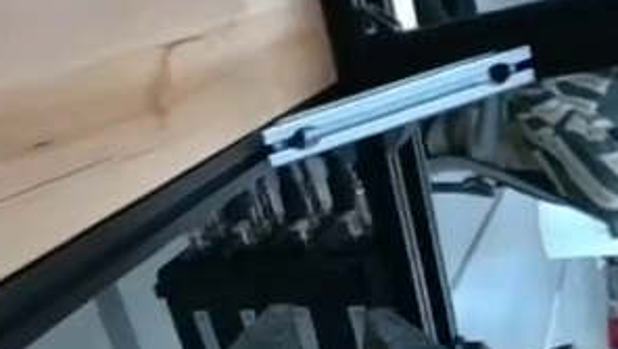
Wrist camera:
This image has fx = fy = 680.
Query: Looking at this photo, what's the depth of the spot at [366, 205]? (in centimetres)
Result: 45.9
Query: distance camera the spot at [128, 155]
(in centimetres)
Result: 25.0
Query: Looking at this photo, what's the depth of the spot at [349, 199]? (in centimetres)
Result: 46.4
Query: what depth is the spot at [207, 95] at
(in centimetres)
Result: 30.1
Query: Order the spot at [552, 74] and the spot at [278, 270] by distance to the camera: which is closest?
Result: spot at [552, 74]
